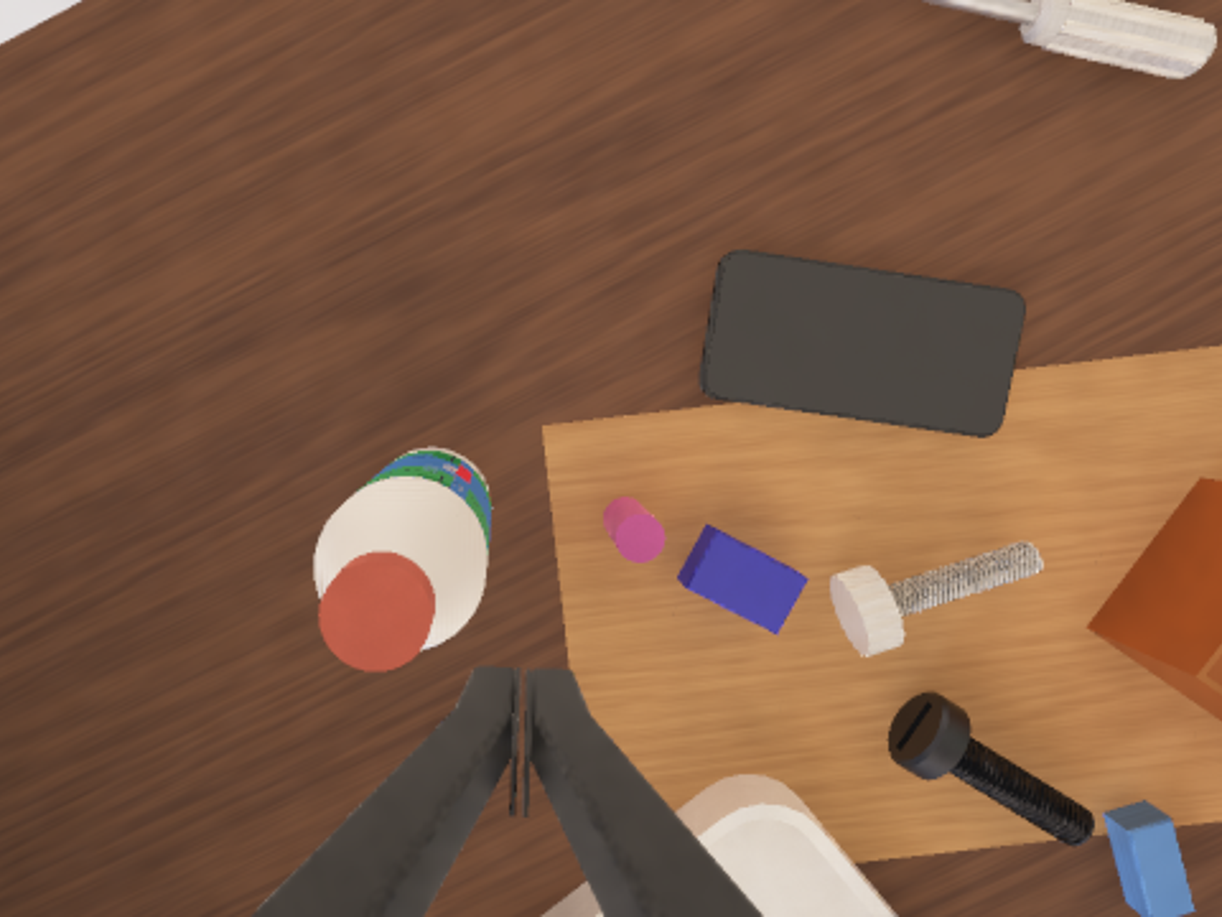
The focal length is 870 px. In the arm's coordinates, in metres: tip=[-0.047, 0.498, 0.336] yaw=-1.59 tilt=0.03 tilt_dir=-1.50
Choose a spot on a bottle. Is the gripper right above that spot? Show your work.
Bottle: at (388, 587)
Where the gripper would land: (511, 490)
Offset right in the picture ≈ -0.034 m
Offset up in the picture ≈ -0.001 m
Picture right, in the arm's axes = (cos(yaw), sin(yaw)) = (cos(-1.59), sin(-1.59)) = (-0.019, -1.000)
Picture up, in the arm's axes = (-sin(yaw), cos(yaw)) = (1.000, -0.019)
Move = offset right × picture right + offset up × picture up = -0.034 × (-0.019, -1.000) + (-0.001) × (1.000, -0.019) = (0.000, 0.034) m
Target = tip + move = (-0.047, 0.498) + (0.000, 0.034) = (-0.047, 0.532) m
Length of the move = √(0.000² + 0.034²) = 0.034 m
Lined up (within 0.02 m)? 0.034 ≥ 0.02, so no
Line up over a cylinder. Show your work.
Cylinder: at (632, 531)
Where the gripper would land: (511, 490)
Offset right in the picture ≈ 0.050 m
Offset up in the picture ≈ -0.008 m
Picture right, in the arm's axes = (cos(yaw), sin(yaw)) = (cos(-1.59), sin(-1.59)) = (-0.019, -1.000)
Picture up, in the arm's axes = (-sin(yaw), cos(yaw)) = (1.000, -0.019)
Move = offset right × picture right + offset up × picture up = 0.050 × (-0.019, -1.000) + (-0.008) × (1.000, -0.019) = (-0.009, -0.050) m
Target = tip + move = (-0.047, 0.498) + (-0.009, -0.050) = (-0.056, 0.448) m
Length of the move = √((-0.009)² + (-0.050)²) = 0.051 m
Lined up before the move (within 0.02 m)? 0.051 ≥ 0.02, so no
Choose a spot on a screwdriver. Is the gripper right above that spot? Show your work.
Screwdriver: at (1106, 31)
Where the gripper would land: (511, 490)
Offset right in the picture ≈ 0.245 m
Offset up in the picture ≈ 0.207 m
Picture right, in the arm's axes = (cos(yaw), sin(yaw)) = (cos(-1.59), sin(-1.59)) = (-0.019, -1.000)
Picture up, in the arm's axes = (-sin(yaw), cos(yaw)) = (1.000, -0.019)
Move = offset right × picture right + offset up × picture up = 0.245 × (-0.019, -1.000) + 0.207 × (1.000, -0.019) = (0.202, -0.249) m
Target = tip + move = (-0.047, 0.498) + (0.202, -0.249) = (0.155, 0.249) m
Length of the move = √(0.202² + (-0.249)²) = 0.321 m
Lined up (within 0.02 m)? 0.321 ≥ 0.02, so no
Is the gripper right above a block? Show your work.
Block: at (742, 579)
Where the gripper would land: (511, 490)
Offset right in the picture ≈ 0.105 m
Offset up in the picture ≈ -0.034 m
Picture right, in the arm's axes = (cos(yaw), sin(yaw)) = (cos(-1.59), sin(-1.59)) = (-0.019, -1.000)
Picture up, in the arm's axes = (-sin(yaw), cos(yaw)) = (1.000, -0.019)
Move = offset right × picture right + offset up × picture up = 0.105 × (-0.019, -1.000) + (-0.034) × (1.000, -0.019) = (-0.036, -0.104) m
Target = tip + move = (-0.047, 0.498) + (-0.036, -0.104) = (-0.083, 0.394) m
Length of the move = √((-0.036)² + (-0.104)²) = 0.110 m
Lined up (within 0.02 m)? 0.110 ≥ 0.02, so no
